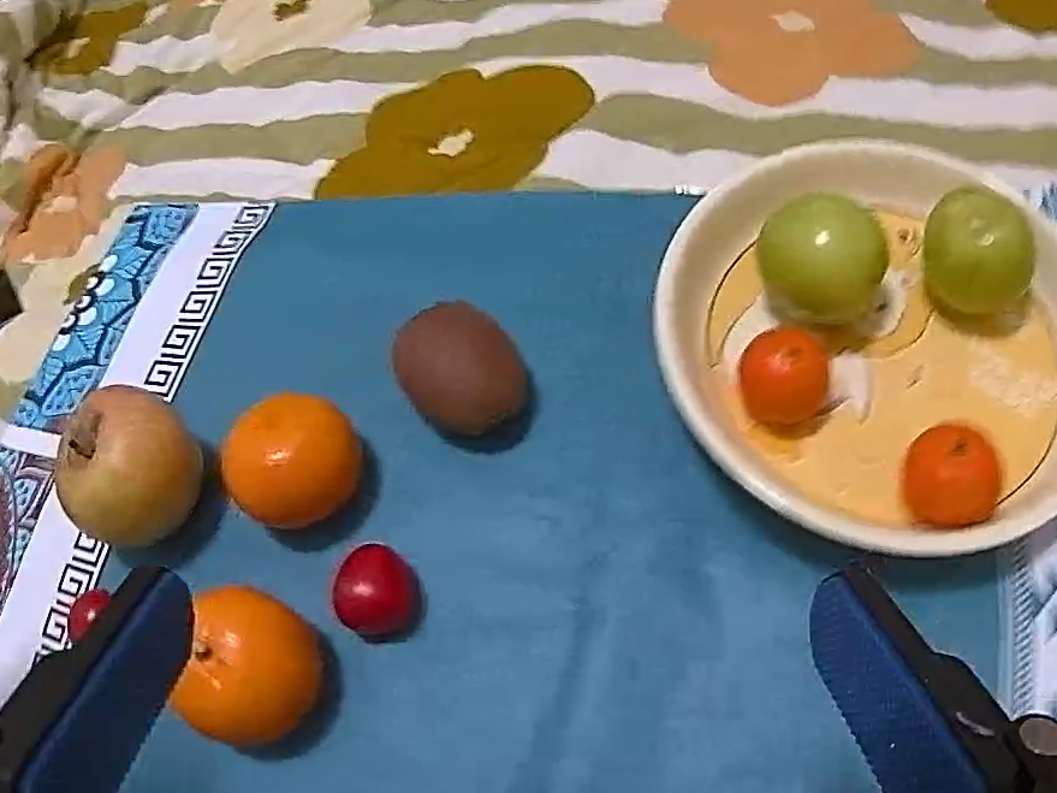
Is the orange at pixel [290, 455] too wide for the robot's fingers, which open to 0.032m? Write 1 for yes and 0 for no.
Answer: 1
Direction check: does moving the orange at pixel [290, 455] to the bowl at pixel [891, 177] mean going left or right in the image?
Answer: right
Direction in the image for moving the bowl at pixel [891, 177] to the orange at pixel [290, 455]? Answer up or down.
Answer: down
